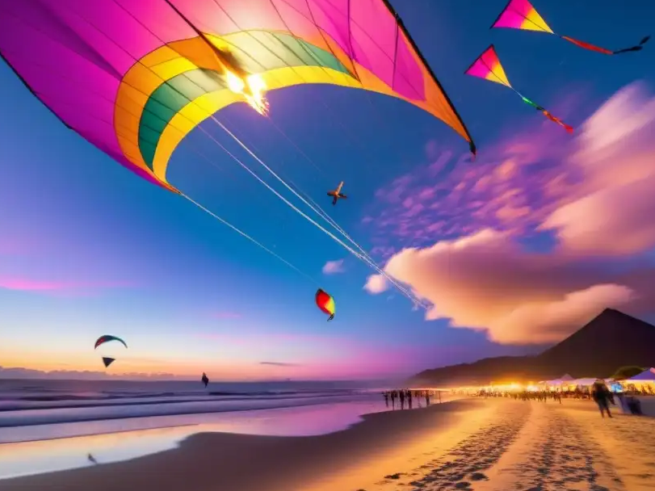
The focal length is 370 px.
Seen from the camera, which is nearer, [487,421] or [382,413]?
[487,421]

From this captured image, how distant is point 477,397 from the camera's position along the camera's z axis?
4948 centimetres

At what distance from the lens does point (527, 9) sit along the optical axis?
22.7ft

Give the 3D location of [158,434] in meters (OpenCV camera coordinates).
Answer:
(-7.10, 7.96, 15.90)

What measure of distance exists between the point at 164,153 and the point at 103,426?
55.8 ft

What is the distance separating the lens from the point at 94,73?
522 cm

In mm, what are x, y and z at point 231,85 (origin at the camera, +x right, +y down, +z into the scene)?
(-1373, -2315, 5289)

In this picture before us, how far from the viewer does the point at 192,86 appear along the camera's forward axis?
5.99 meters

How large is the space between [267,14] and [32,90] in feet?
12.3

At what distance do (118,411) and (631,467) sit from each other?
3030 centimetres

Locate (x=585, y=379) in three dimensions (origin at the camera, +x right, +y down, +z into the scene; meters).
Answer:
(27.41, 14.20, 38.01)

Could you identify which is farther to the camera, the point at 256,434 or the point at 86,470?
the point at 256,434

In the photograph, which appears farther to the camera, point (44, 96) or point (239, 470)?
point (239, 470)

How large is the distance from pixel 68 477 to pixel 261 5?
10.3 meters

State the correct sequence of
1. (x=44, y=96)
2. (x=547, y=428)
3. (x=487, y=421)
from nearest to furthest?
(x=44, y=96) → (x=547, y=428) → (x=487, y=421)

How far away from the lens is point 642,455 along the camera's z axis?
7.54 metres

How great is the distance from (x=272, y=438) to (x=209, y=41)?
46.3 feet

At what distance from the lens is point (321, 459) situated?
32.9 feet

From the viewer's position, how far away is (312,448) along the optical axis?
1194 cm

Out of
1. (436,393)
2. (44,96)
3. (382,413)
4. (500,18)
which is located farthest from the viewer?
(436,393)

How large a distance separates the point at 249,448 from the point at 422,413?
56.5ft

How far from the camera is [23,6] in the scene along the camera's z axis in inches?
171

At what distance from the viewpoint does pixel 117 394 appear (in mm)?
53774
